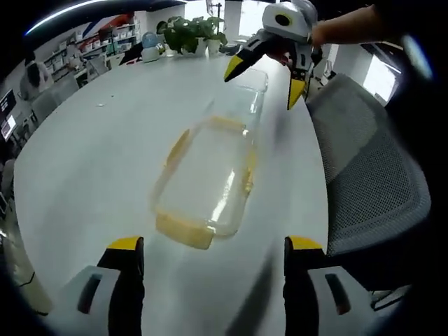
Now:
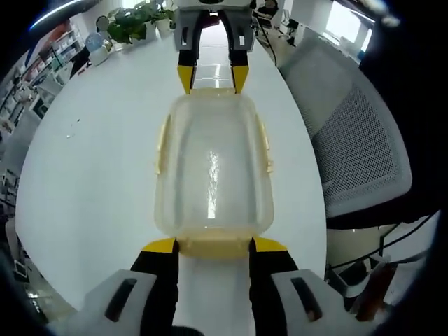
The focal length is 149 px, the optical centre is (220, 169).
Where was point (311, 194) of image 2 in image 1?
[313, 224]
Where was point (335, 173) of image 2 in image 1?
[344, 210]
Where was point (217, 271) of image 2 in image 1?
[174, 271]
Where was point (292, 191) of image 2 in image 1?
[293, 214]
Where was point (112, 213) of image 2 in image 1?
[104, 174]
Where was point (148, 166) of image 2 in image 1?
[155, 147]
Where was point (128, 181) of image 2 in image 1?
[132, 154]
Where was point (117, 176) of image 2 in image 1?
[125, 147]
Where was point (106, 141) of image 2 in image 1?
[130, 119]
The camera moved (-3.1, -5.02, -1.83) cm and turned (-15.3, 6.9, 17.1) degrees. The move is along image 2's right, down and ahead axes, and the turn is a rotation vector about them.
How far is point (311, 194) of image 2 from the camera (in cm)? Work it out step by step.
In image 1: (313, 224)
Lens distortion: too large to triangulate
Depth by eye ≈ 20.3 cm
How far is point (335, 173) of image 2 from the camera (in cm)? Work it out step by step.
In image 1: (344, 210)
Lens distortion: too large to triangulate
Depth by eye ≈ 20.6 cm
